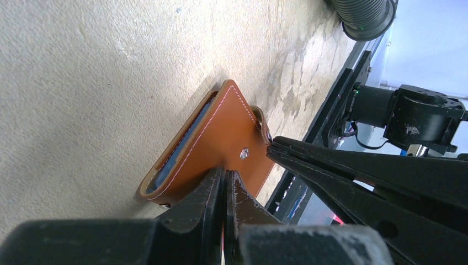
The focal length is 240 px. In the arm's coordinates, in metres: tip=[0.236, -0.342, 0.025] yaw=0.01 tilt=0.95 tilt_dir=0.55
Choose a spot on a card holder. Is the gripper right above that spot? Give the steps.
Card holder: at (223, 138)
Where the gripper would land: (224, 173)
Gap right in the image ~ 0.003 m
Gap up in the image ~ 0.021 m
Image right, in the arm's axes = (cos(yaw), sin(yaw)) = (cos(0.01), sin(0.01)) = (1.000, 0.010)
Image up, in the arm's axes = (-sin(yaw), cos(yaw)) = (-0.010, 1.000)
Move = gap right * image right + gap up * image up = 0.003 * (1.000, 0.010) + 0.021 * (-0.010, 1.000) = (0.003, 0.021) m
New position = tip + move = (0.236, -0.342) + (0.003, 0.021) = (0.239, -0.321) m
Length of the move = sqrt(0.003**2 + 0.021**2) = 0.021 m
Lined up (within 0.02 m)? 0.021 >= 0.02, so no
